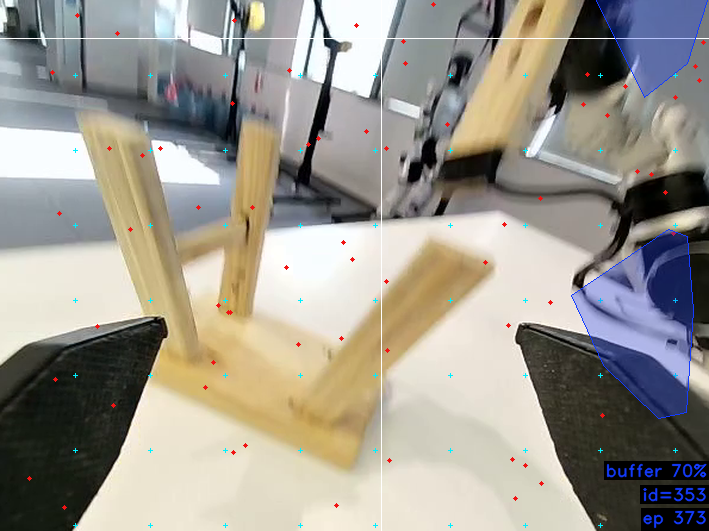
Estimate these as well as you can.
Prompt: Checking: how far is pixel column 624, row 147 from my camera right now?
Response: ~32.1 centimeters.

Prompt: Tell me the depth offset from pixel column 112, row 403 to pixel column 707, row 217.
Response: ~21.5 centimeters.

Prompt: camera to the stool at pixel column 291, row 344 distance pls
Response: ~38.1 centimeters.

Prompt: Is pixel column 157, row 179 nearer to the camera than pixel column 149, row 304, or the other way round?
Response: Pixel column 157, row 179.

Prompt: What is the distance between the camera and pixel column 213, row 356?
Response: ~33.0 centimeters.

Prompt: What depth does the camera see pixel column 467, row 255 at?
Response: ~17.8 centimeters.

